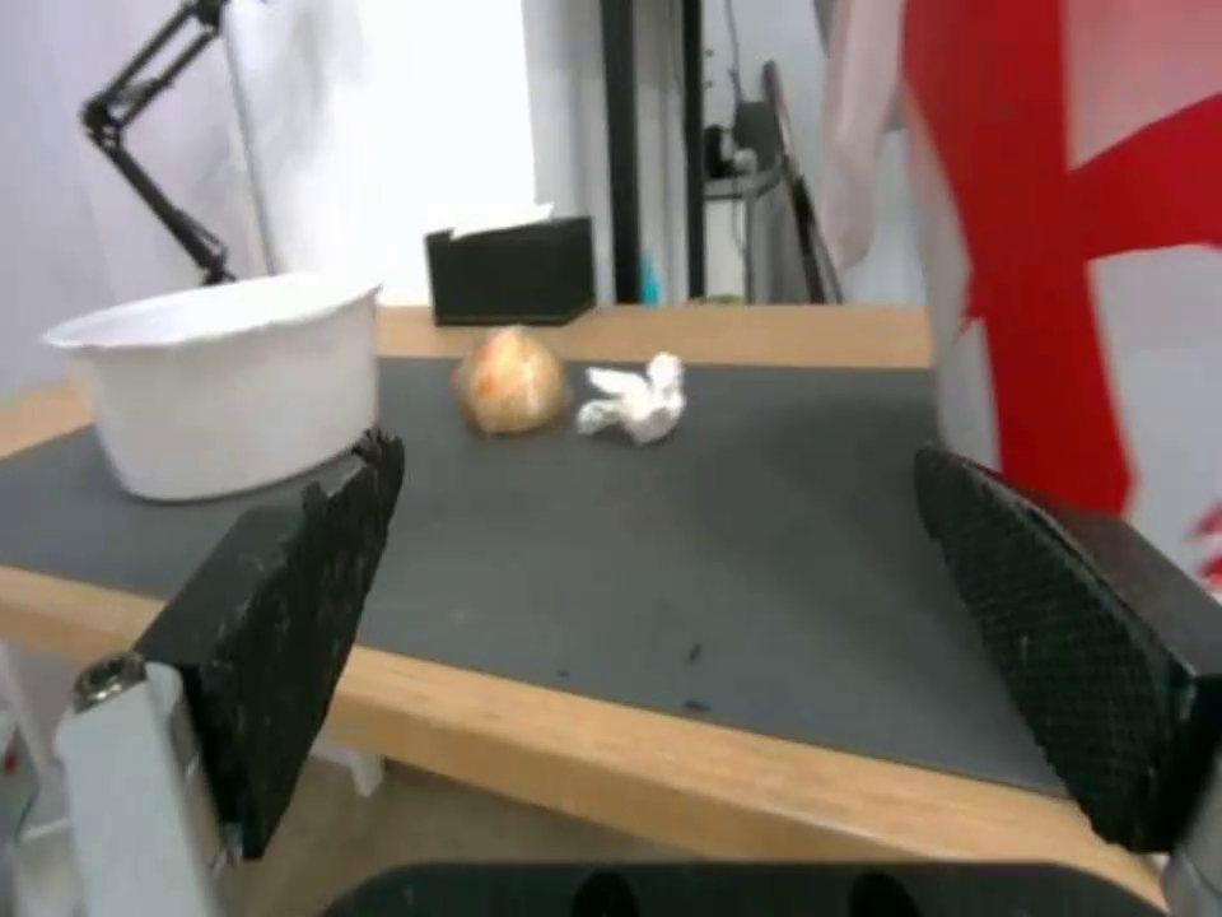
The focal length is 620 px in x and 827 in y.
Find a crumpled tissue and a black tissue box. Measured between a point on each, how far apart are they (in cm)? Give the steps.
Crumpled tissue: at (632, 401), depth ~ 45.0 cm
Black tissue box: at (509, 269), depth ~ 86.0 cm
Difference in the image plane ~ 22.7 cm
Depth difference = 86.0 - 45.0 = 41.0 cm
Straight-line distance = sqrt(difference in the image plane**2 + depth difference**2) = sqrt(22.7**2 + 41.0**2) = 46.9 cm
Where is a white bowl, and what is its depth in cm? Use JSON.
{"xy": [218, 383], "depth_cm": 40.8}
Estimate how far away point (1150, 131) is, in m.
0.16
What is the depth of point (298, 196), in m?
1.09
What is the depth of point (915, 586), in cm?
30.5
